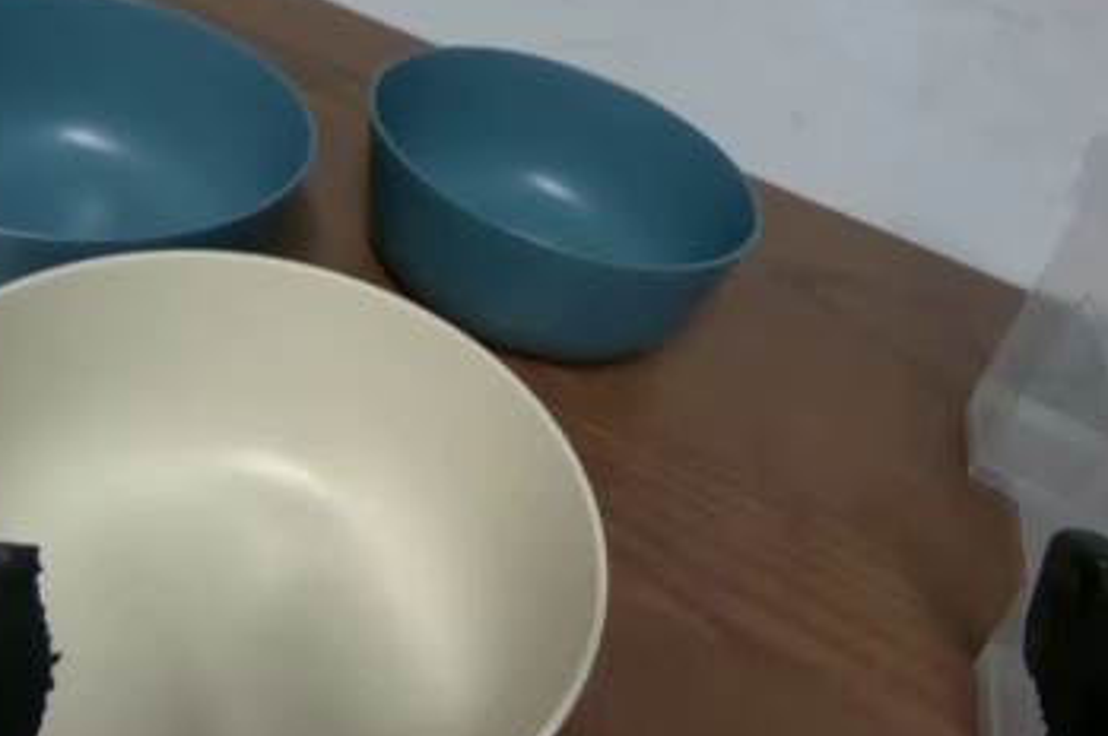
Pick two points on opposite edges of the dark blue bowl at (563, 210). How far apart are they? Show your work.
Actual size ≈ 13.4 cm
Edges: (375, 142), (714, 278)
Size in the image = √((714 − 375)² + (278 − 142)²) = 365 px
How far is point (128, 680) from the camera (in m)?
0.247
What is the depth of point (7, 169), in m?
0.399
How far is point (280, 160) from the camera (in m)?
0.382
